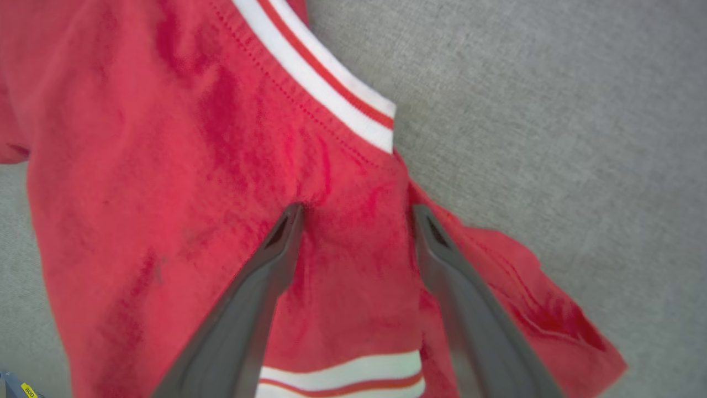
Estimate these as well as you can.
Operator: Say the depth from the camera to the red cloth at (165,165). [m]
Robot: 0.118 m
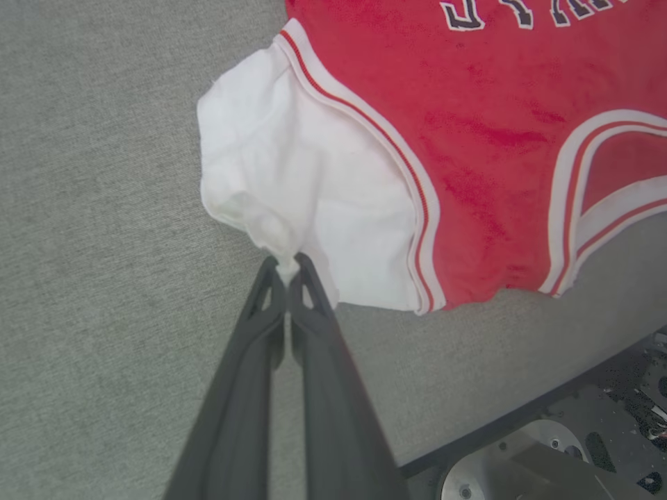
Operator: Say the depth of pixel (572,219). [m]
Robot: 0.183 m
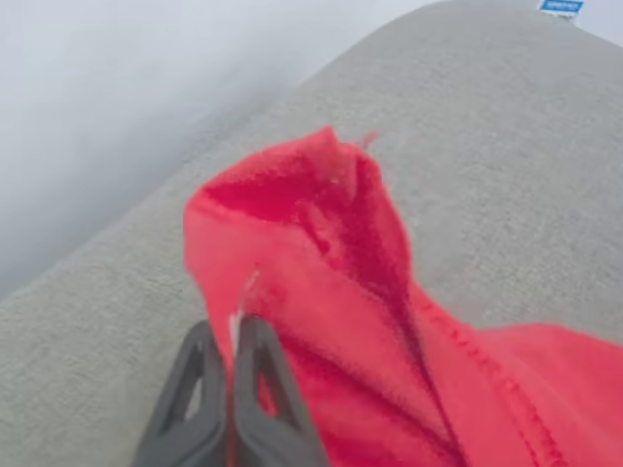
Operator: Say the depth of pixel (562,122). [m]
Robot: 0.401 m
